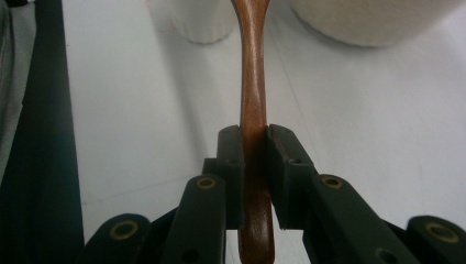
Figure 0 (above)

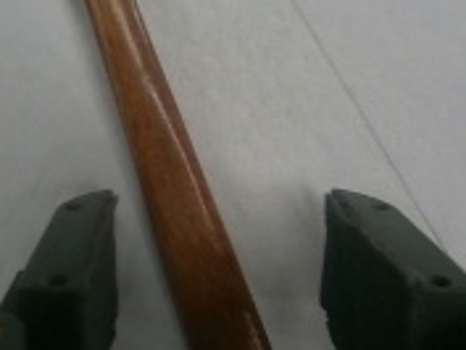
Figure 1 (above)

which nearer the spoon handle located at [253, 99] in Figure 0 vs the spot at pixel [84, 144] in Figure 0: the spoon handle located at [253, 99] in Figure 0
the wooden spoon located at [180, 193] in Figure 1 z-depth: 11 cm
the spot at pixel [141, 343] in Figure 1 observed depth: 11 cm
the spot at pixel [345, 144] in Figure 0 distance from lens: 22 cm
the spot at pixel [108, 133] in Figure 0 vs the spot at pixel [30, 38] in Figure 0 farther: the spot at pixel [30, 38] in Figure 0
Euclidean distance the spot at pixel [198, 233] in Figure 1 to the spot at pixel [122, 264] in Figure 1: 2 cm
